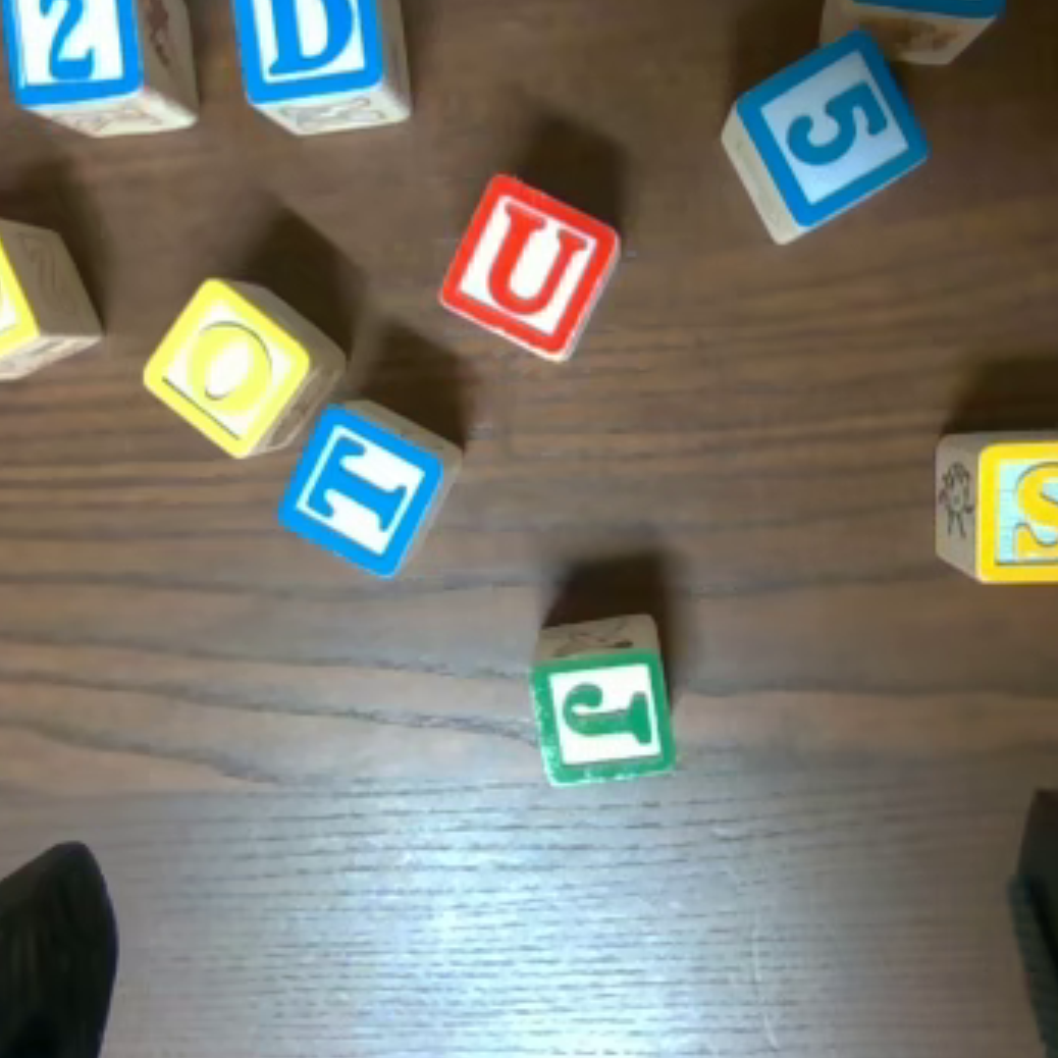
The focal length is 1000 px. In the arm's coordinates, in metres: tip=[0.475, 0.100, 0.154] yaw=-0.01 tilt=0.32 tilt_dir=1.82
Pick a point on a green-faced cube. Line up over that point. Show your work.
Green-faced cube: pixel (597, 662)
Going straight down, the gripper lands at: (589, 603)
Gap right in the image ≈ 0.003 m
Gap up in the image ≈ -0.008 m
Image right, in the arm's axes = (cos(yaw), sin(yaw)) = (cos(-0.01), sin(-0.01)) = (1.000, -0.010)
Image up, in the arm's axes = (-sin(yaw), cos(yaw)) = (0.010, 1.000)
Move = gap right * image right + gap up * image up = 0.003 * (1.000, -0.010) + (-0.008) * (0.010, 1.000) = (0.003, -0.008) m
Goal = tip + move = (0.475, 0.100) + (0.003, -0.008) = (0.478, 0.092) m
Distance to move = sqrt(0.003^2 + (-0.008)^2) = 0.009 m
Lined up before the move (within 0.02 m)? 0.009 < 0.02, so yes
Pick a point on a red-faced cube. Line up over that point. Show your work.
Red-faced cube: pixel (530, 270)
Going straight down, the gripper lands at: (589, 603)
Gap right in the image ≈ -0.012 m
Gap up in the image ≈ 0.078 m
Image right, in the arm's axes = (cos(yaw), sin(yaw)) = (cos(-0.01), sin(-0.01)) = (1.000, -0.010)
Image up, in the arm's axes = (-sin(yaw), cos(yaw)) = (0.010, 1.000)
Move = gap right * image right + gap up * image up = -0.012 * (1.000, -0.010) + 0.078 * (0.010, 1.000) = (-0.011, 0.078) m
Goal = tip + move = (0.475, 0.100) + (-0.011, 0.078) = (0.464, 0.178) m
Distance to move = sqrt((-0.011)^2 + 0.078^2) = 0.079 m
Lined up before the move (within 0.02 m)? 0.079 >= 0.02, so no
